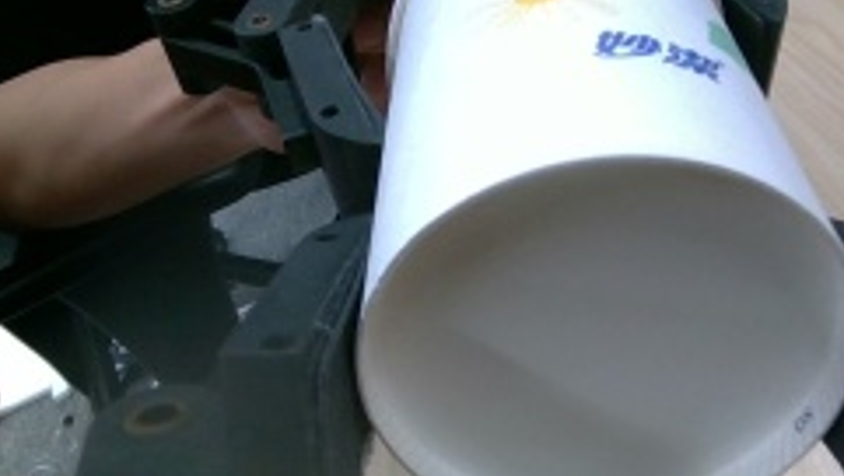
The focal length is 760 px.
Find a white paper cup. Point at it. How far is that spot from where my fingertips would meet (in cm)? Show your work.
Where the fingertips would meet: at (580, 267), depth ≈ 11.2 cm
White paper cup: at (611, 337), depth ≈ 6.8 cm
Forward = object depth − fingertip depth = 6.8 − 11.2 = -4.4 cm
Right of the fingertips ≈ -0.1 cm
Down from the fingertips ≈ 0.4 cm
Distance = √(forward² + right² + down²) = √((-4.4)² + (-0.1)² + 0.4²) = 4.4 cm
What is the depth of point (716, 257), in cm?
6.5
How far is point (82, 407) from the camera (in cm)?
136.8
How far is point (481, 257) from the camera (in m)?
0.06
